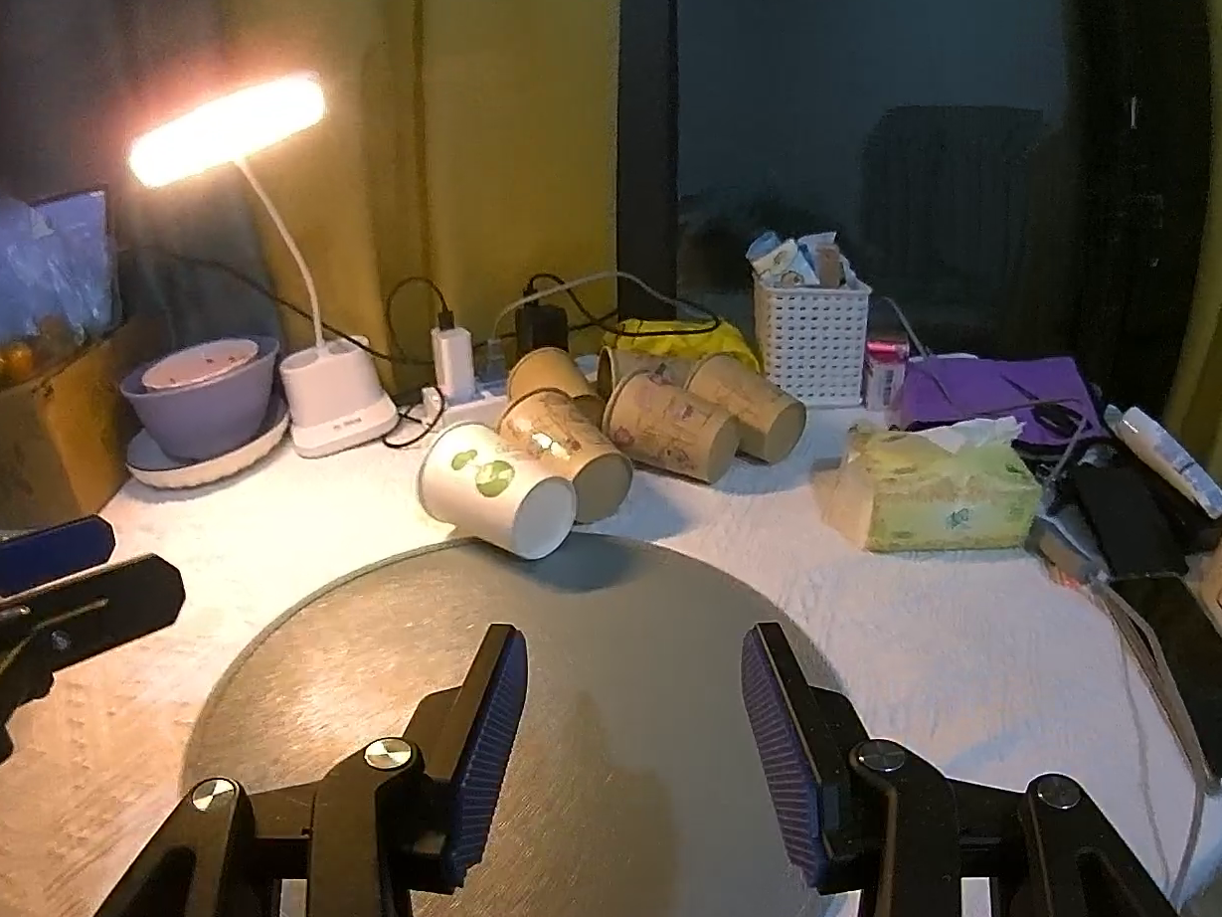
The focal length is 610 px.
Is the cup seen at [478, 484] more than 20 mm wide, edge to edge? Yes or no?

yes

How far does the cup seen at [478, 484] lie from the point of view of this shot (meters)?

0.345

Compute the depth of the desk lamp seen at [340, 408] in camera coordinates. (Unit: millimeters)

517

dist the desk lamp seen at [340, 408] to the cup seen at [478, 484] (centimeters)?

25.9

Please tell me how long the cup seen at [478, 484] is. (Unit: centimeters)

10.0

